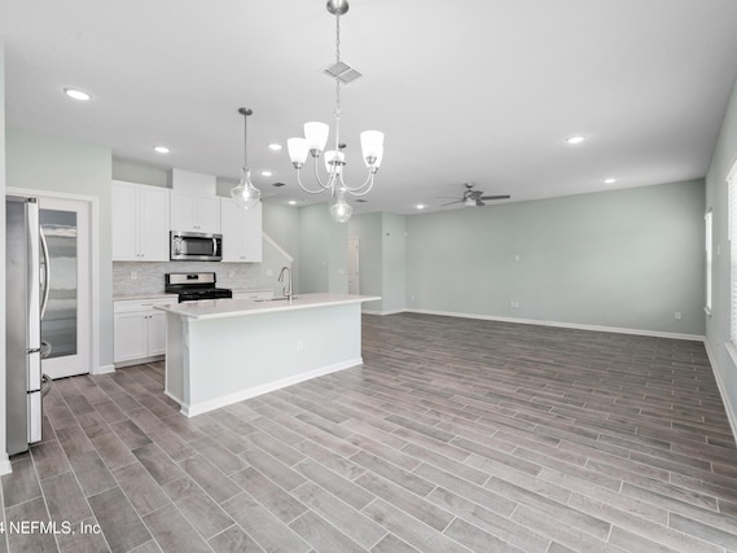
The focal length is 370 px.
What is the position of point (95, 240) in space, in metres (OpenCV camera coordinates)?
(-3.25, -0.43, 4.39)

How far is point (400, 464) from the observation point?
2.42 m

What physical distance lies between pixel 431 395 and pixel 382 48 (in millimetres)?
3052

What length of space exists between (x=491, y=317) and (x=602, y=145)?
16.5 ft

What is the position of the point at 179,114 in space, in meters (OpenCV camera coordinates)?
(-1.81, -1.55, 3.54)

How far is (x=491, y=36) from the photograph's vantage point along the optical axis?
7.67 feet

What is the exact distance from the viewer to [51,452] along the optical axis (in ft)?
8.47

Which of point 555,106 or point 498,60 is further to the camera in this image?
point 555,106

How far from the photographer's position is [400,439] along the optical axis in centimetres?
277

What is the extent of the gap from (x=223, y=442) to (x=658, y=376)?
479 cm

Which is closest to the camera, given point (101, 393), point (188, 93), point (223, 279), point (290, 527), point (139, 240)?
point (290, 527)

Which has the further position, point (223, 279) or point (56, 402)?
point (223, 279)

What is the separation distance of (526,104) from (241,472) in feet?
12.1

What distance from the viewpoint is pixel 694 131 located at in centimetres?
390

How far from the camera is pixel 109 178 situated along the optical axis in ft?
14.8

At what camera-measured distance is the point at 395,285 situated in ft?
33.1

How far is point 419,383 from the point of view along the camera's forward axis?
4.07 m

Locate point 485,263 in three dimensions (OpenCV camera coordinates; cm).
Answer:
(279, -31, 872)

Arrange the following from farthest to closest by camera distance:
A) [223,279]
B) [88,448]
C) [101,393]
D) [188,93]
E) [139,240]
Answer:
[223,279]
[139,240]
[101,393]
[188,93]
[88,448]

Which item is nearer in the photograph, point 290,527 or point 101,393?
point 290,527

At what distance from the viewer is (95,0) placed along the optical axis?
2.03 metres

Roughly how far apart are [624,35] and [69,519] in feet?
13.9

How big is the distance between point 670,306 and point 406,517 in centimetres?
689
